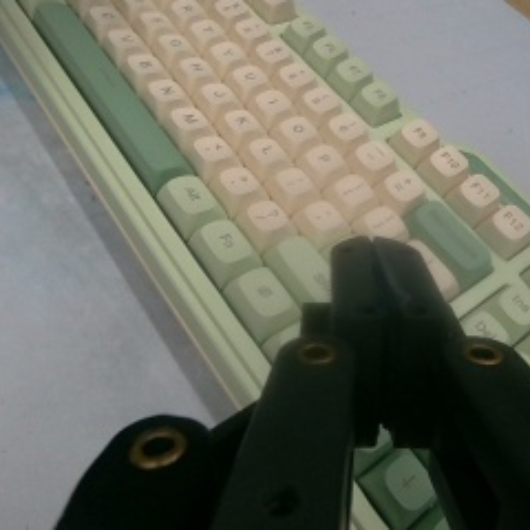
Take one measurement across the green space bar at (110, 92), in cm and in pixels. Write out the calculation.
True span ≈ 1.7 cm
Opposite edges: (92, 107), (125, 82)
Span in pixels = √((125 - 92)² + (107 - 82)²) = 41 px
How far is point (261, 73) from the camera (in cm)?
21.7
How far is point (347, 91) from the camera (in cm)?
22.5
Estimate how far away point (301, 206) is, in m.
0.183
